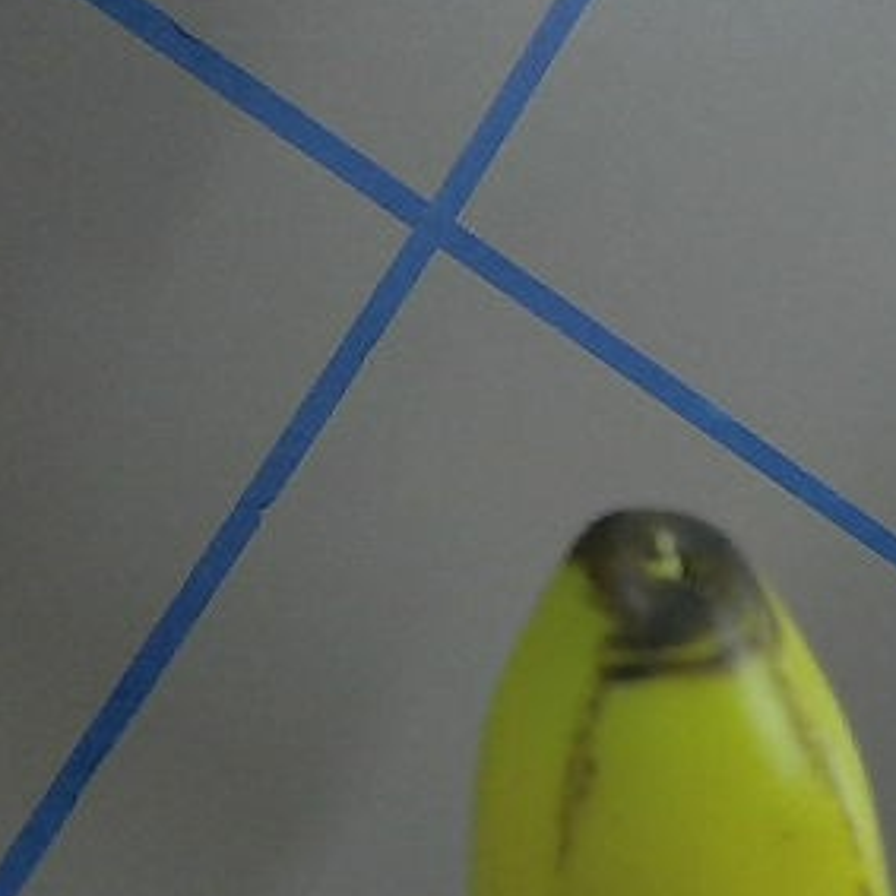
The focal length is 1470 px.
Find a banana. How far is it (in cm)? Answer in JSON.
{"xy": [682, 875], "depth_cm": 15.5}
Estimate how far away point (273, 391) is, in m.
0.450
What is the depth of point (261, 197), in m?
0.441
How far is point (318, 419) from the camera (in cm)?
45.7
